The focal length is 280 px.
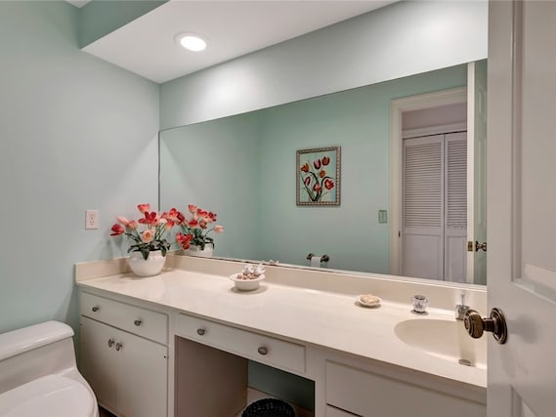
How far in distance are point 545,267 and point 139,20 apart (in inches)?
69.3

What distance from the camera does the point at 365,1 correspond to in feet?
4.06

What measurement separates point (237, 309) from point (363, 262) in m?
0.65

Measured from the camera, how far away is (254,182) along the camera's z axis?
69.8 inches

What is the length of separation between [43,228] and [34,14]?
1.10 m

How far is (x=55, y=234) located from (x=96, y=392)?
2.94 feet

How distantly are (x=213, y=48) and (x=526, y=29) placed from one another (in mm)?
1517

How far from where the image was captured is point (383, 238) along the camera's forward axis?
135cm

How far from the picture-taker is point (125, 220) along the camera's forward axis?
179 cm

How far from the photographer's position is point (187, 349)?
130 centimetres

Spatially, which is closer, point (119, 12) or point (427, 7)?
point (427, 7)

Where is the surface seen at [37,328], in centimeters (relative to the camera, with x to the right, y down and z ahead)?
(-118, 59, 141)

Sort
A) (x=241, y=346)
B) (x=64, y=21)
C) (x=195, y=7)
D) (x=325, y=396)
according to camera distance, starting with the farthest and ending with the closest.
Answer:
(x=64, y=21) > (x=195, y=7) > (x=241, y=346) > (x=325, y=396)

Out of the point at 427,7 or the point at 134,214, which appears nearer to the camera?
the point at 427,7

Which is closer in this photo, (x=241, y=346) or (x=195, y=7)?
(x=241, y=346)

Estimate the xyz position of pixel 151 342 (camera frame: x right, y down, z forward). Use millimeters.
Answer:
(-578, 615, 1309)

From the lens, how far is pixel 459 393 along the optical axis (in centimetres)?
70

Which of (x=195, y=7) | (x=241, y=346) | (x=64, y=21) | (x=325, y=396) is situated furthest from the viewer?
(x=64, y=21)

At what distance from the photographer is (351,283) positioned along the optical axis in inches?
53.5

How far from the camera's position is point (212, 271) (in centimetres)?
184

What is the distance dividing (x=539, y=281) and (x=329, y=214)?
107 cm

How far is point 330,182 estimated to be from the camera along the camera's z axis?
1499 mm

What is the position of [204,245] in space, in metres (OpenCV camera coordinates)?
(-0.50, 0.25, 1.95)
